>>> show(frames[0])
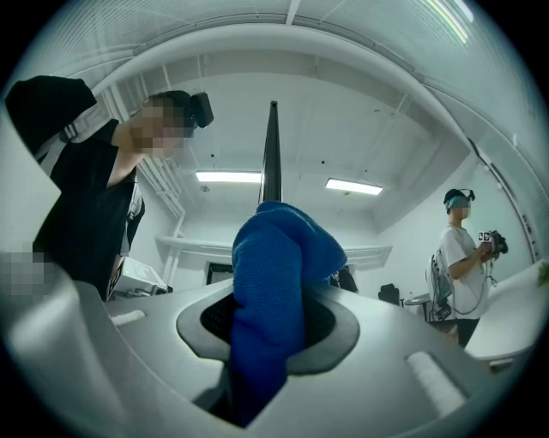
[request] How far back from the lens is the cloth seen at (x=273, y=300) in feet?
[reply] approx. 0.2 feet
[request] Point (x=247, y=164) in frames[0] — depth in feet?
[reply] approx. 7.1 feet
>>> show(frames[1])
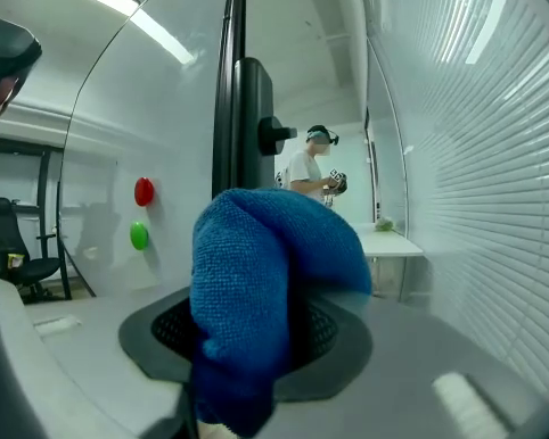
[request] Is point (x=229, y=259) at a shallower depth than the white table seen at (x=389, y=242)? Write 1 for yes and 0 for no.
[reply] 1
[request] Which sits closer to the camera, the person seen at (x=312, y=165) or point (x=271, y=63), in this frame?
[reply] the person seen at (x=312, y=165)
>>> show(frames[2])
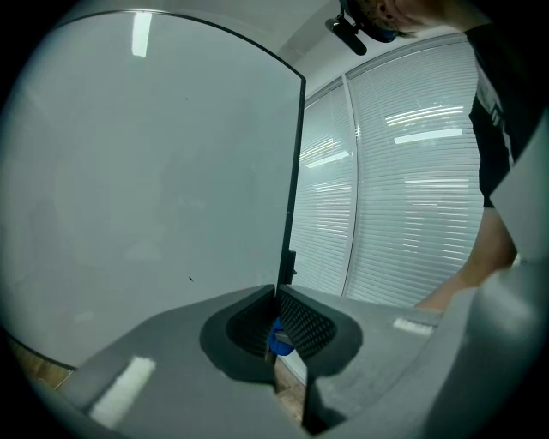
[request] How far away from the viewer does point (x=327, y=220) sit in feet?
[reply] approx. 2.4 feet
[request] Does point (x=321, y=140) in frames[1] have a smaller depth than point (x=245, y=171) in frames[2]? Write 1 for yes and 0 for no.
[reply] 0
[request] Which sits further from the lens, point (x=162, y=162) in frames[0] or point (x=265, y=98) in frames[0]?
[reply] point (x=162, y=162) in frames[0]
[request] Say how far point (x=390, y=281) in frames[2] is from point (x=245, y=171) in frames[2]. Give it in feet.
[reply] approx. 2.2 feet
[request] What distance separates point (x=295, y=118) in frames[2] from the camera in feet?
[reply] approx. 0.9 feet
